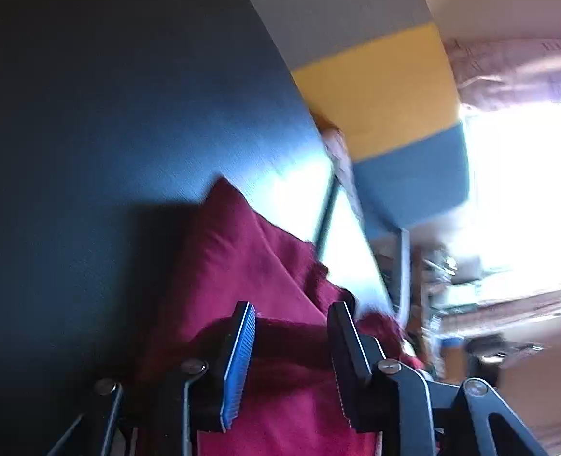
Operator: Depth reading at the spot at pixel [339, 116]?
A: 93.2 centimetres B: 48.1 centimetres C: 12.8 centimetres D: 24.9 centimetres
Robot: A: 93.2 centimetres
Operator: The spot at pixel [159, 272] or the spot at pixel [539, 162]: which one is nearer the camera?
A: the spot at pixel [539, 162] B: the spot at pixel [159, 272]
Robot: B: the spot at pixel [159, 272]
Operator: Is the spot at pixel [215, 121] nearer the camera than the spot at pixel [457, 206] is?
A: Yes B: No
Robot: A: Yes
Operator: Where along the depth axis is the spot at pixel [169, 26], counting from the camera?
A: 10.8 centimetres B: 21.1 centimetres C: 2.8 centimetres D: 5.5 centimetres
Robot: B: 21.1 centimetres
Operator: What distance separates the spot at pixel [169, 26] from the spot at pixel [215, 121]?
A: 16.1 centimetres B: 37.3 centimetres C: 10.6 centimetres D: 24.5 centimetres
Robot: C: 10.6 centimetres
